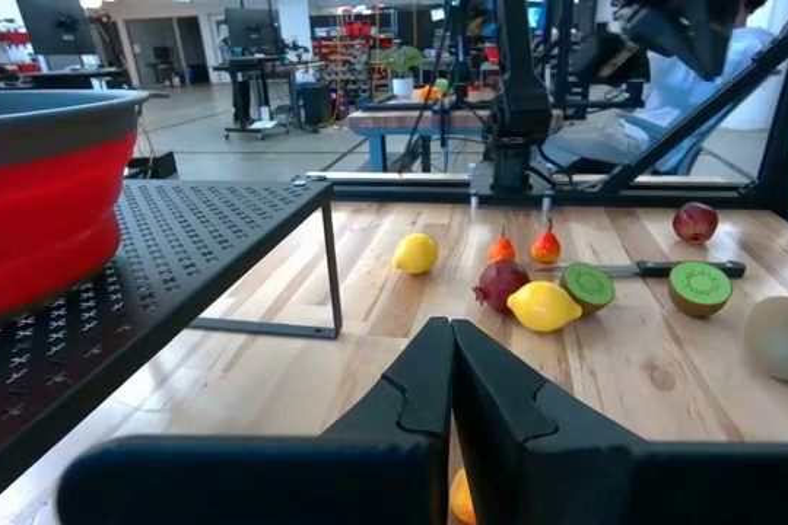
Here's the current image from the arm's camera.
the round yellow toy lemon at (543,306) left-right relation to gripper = right
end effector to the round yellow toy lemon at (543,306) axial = 10.6 in
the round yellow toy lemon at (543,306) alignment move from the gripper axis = 4.1 in to the right, then 4.4 in down
